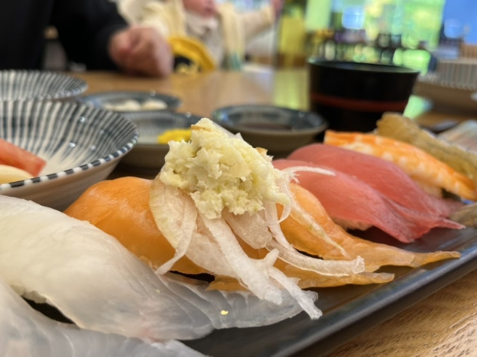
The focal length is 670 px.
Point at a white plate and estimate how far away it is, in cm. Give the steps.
Position in the image: (130, 95)
Opposite edges: (79, 99), (180, 102)
Size in the image = √((180 − 79)² + (102 − 99)²) = 101 px
Actual size ≈ 9.9 cm
Depth = focal length × actual size ÷ size in the image = 670 × 9.9 ÷ 101 = 65.7 cm
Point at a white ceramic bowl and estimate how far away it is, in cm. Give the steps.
Position in the image: (271, 126)
Opposite edges: (212, 117), (322, 131)
Size in the image = √((322 − 212)² + (131 − 117)²) = 111 px
Actual size ≈ 9.3 cm
Depth = focal length × actual size ÷ size in the image = 670 × 9.3 ÷ 111 = 56.1 cm
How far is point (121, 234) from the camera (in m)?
0.384
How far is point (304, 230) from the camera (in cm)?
39.9
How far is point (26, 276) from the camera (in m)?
0.353
